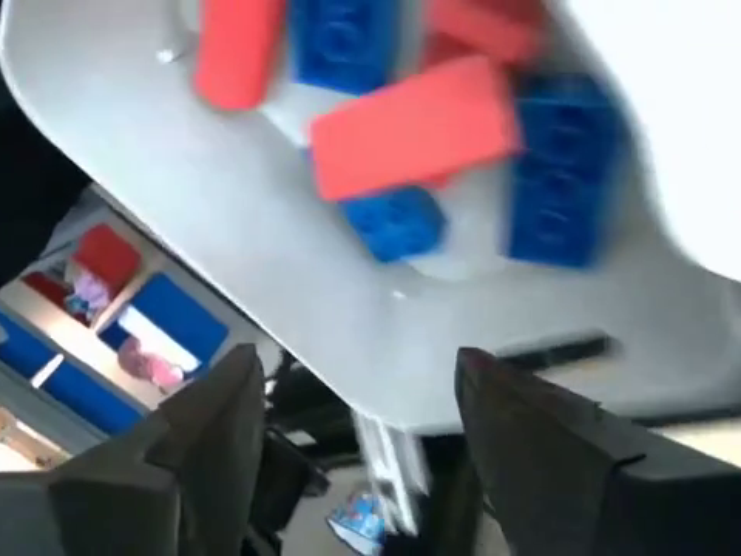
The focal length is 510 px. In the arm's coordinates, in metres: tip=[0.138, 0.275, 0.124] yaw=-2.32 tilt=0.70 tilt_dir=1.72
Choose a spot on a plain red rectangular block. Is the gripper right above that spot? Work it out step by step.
Plain red rectangular block: at (497, 25)
Where the gripper would land: (480, 154)
Error right in the image ≈ -0.009 m (measured parallel to the ground, though from here the point appears right of the landing spot)
Error up in the image ≈ 0.030 m
Image right, in the arm's axes = (cos(yaw), sin(yaw)) = (cos(-2.32), sin(-2.32)) = (-0.681, -0.732)
Image up, in the arm's axes = (-sin(yaw), cos(yaw)) = (0.732, -0.681)
Move = error right × image right + error up × image up = -0.009 × (-0.681, -0.732) + 0.030 × (0.732, -0.681) = (0.028, -0.014) m
Goal = tip + move = (0.138, 0.275) + (0.028, -0.014) = (0.166, 0.261) m
Length of the move = √(0.028² + (-0.014)²) = 0.031 m
Lined up (within 0.02 m)? 0.031 ≥ 0.02, so no
